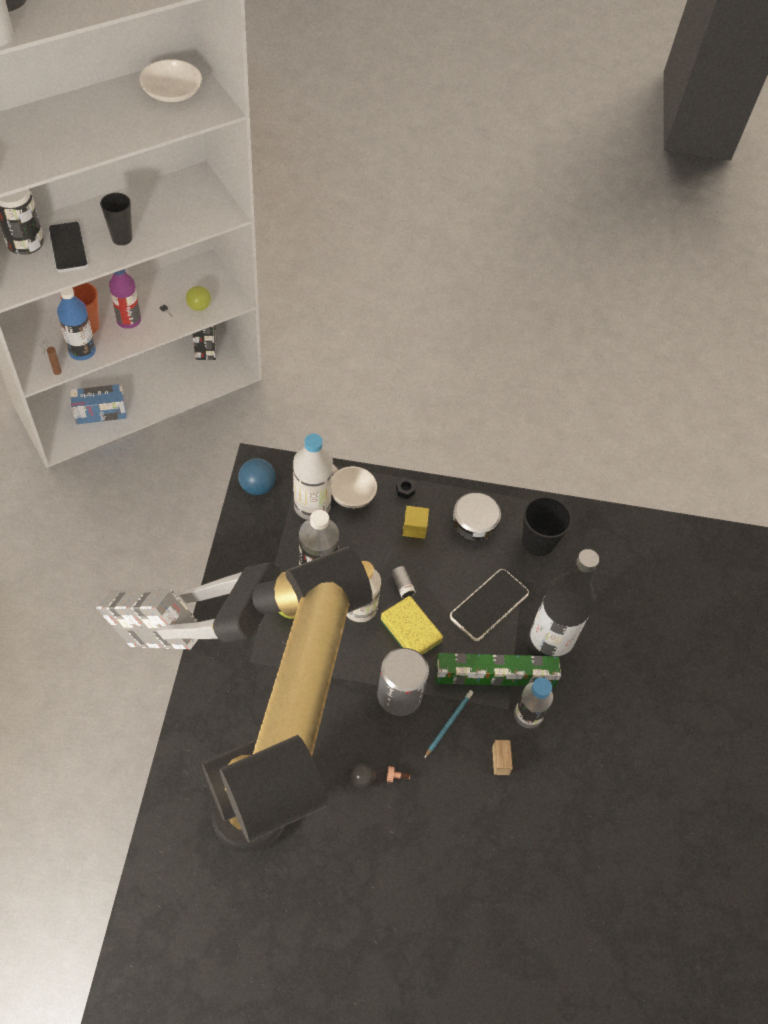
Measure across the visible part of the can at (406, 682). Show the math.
Physical span ≈ 7.1 cm
Edges: (380, 676), (424, 687)
Span in pixels = sqrt((424 - 380)^2 + (687 - 676)^2) = 45 px
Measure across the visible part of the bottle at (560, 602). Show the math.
Physical span ≈ 7.2 cm
Edges: (545, 596), (588, 614)
Span in pixels = sqrt((588 - 545)^2 + (614 - 596)^2) = 47 px
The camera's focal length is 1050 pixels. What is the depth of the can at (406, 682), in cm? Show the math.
Distance from the camera = focal length * physical span / span in pixels = 1050 * 7.1 / 45 = 165.7 cm
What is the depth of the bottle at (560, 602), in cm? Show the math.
Distance from the camera = focal length * physical span / span in pixels = 1050 * 7.2 / 47 = 160.9 cm
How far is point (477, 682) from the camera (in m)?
1.73
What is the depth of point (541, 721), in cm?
170.9
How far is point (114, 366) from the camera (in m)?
3.00
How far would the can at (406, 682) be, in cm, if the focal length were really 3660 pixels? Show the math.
Distance from the camera = focal length * physical span / span in pixels = 3660 * 7.1 / 45 = 577.5 cm
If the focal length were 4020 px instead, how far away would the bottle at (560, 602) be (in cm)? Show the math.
Distance from the camera = focal length * physical span / span in pixels = 4020 * 7.2 / 47 = 615.8 cm
